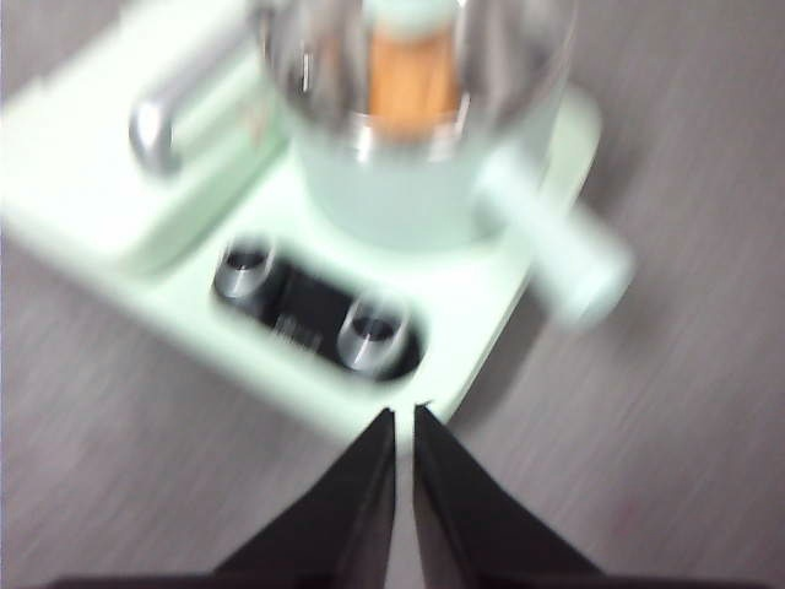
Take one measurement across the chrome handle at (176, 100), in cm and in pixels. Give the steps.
Actual size ≈ 8.8 cm
Edge pixels: (141, 163), (213, 36)
Apparent size = √((213 - 141)² + (163 - 36)²) = 146 px
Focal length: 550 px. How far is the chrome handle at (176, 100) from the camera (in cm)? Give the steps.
Depth = focal length × actual size / apparent size = 550 × 8.8 / 146 = 33.2 cm
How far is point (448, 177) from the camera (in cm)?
26.7
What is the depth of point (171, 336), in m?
0.378
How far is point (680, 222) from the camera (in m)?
0.405
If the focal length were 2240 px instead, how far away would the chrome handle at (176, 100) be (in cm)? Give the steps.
Depth = focal length × actual size / apparent size = 2240 × 8.8 / 146 = 135.0 cm
